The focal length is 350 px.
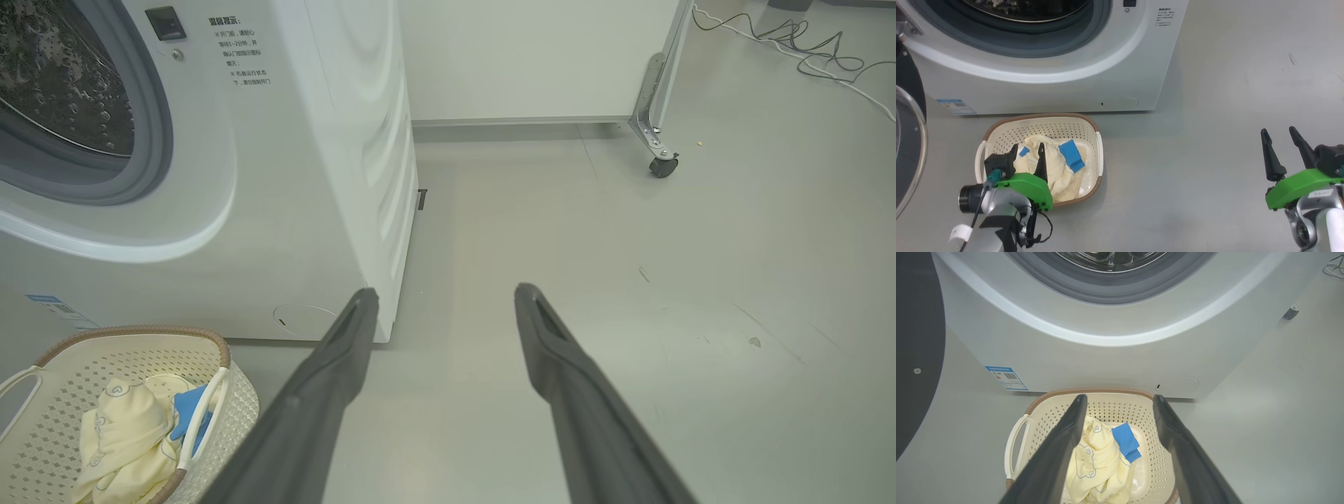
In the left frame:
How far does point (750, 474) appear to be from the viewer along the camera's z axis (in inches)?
16.72

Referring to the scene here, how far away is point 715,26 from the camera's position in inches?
64.64

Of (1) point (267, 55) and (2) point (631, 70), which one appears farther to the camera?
(2) point (631, 70)

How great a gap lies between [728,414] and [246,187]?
0.67 meters

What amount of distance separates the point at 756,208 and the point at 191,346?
1097mm

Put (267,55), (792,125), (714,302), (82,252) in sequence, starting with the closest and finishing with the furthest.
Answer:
(267,55), (82,252), (714,302), (792,125)

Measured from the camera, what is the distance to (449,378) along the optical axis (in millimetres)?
534

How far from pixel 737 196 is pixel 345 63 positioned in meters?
0.88

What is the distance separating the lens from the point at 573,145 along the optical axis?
964 mm

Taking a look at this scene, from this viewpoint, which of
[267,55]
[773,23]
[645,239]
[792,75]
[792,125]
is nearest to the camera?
[267,55]

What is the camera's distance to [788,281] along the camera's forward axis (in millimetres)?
616

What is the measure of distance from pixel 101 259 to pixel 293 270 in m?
0.26

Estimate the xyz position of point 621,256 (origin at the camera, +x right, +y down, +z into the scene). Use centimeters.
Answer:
(34.0, 0.6, 68.3)

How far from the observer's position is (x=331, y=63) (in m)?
0.31

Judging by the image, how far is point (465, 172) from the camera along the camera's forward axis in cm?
90.7

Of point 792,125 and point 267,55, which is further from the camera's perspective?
point 792,125

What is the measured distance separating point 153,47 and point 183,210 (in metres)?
0.18

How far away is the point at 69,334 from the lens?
0.63 meters

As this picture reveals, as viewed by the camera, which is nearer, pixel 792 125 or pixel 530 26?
pixel 530 26

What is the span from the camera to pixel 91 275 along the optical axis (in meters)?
0.46

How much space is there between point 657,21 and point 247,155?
902mm

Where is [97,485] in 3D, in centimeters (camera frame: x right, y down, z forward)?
(-39.6, 26.1, 36.7)

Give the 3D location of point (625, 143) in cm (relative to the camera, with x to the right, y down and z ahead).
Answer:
(49.1, -30.4, 96.1)
